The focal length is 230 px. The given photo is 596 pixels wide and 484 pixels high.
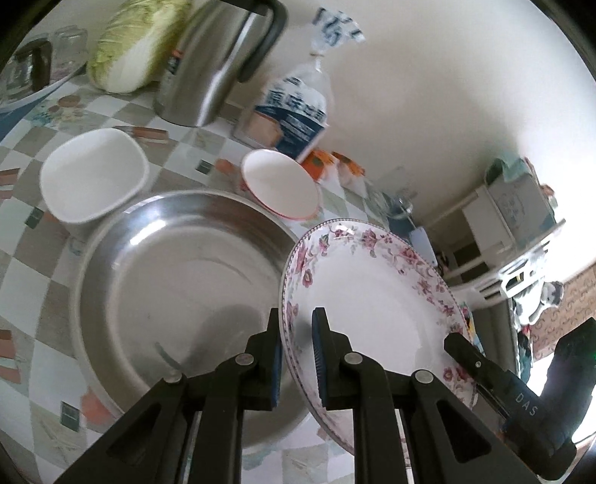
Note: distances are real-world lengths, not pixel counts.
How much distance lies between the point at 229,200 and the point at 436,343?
9.44 inches

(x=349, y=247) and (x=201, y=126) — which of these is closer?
(x=349, y=247)

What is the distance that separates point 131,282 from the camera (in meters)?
0.16

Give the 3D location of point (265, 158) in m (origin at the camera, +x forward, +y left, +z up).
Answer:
(0.298, 0.043, 0.113)

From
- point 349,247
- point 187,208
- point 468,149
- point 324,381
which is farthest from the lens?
point 468,149

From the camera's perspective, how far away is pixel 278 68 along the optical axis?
1.014 ft

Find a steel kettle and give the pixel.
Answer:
(217, 59)

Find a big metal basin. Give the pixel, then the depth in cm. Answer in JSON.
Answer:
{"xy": [175, 282], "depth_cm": 18.3}

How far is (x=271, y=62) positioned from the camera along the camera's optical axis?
35.8cm

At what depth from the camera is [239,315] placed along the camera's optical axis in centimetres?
20.6

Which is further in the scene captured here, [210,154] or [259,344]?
[210,154]

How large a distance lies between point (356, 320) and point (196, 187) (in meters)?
0.25

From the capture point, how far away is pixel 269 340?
0.294ft

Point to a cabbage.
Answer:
(137, 44)

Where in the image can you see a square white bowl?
(93, 173)

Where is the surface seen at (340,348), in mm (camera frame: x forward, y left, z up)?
(87, -17, -43)

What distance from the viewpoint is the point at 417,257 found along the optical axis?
0.660ft

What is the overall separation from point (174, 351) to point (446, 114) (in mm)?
670

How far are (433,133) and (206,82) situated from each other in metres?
0.52

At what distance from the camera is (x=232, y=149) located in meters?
0.35

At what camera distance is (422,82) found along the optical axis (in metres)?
0.37
